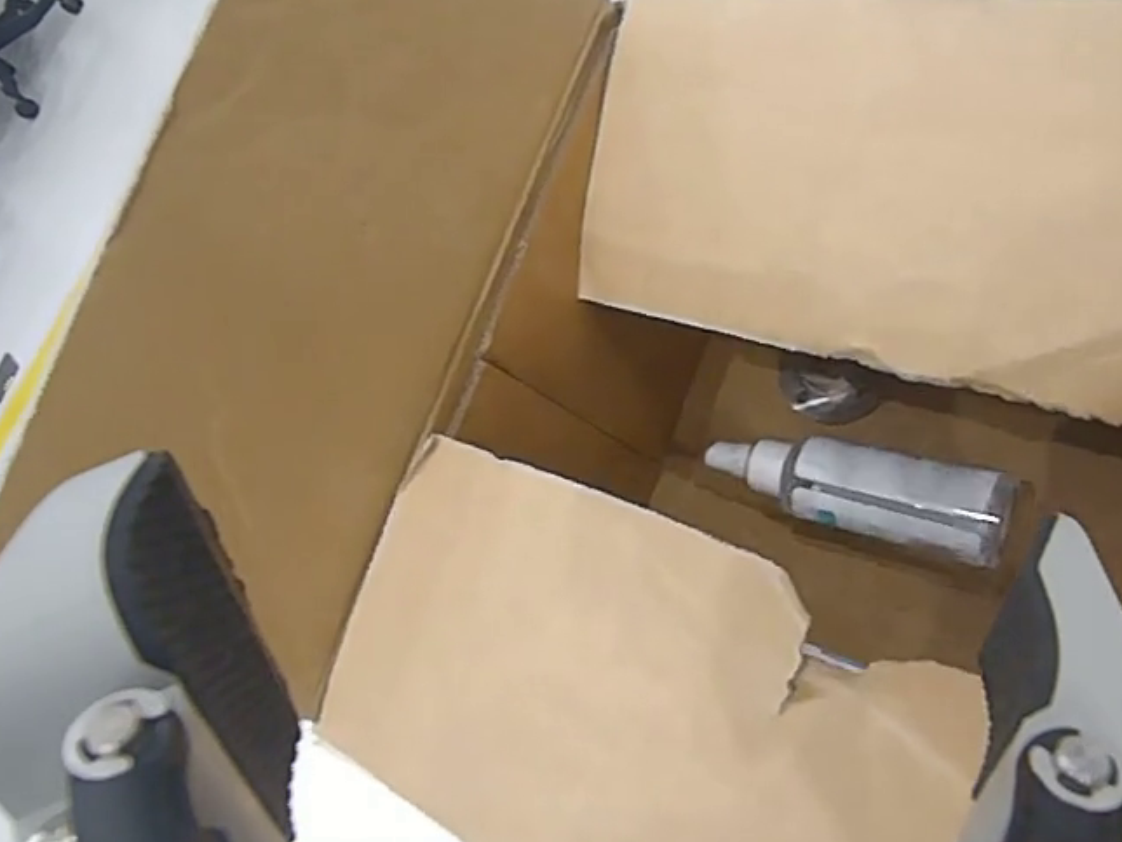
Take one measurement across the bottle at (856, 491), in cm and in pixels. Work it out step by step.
Physical size ≈ 3.4 cm
Opposite edges: (848, 532), (865, 447)
Apparent size = √((865 − 848)² + (532 − 447)²) = 87 px
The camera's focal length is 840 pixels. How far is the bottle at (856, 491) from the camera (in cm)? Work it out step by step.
Distance = focal length × physical size / apparent size = 840 × 3.4 / 87 = 32.8 cm
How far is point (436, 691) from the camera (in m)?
0.283
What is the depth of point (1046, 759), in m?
0.085
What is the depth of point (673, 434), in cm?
40.8
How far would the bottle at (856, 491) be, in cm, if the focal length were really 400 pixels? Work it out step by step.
Distance = focal length × physical size / apparent size = 400 × 3.4 / 87 = 15.6 cm
